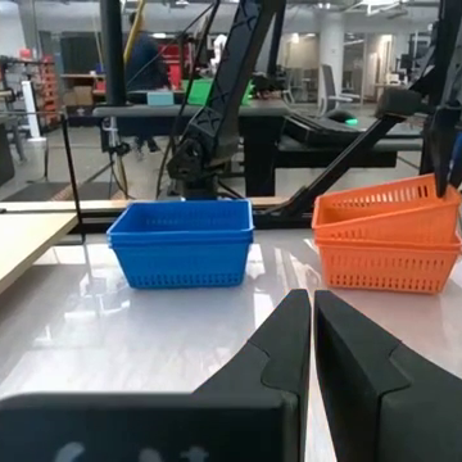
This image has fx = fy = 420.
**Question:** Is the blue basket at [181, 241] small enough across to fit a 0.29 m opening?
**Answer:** yes

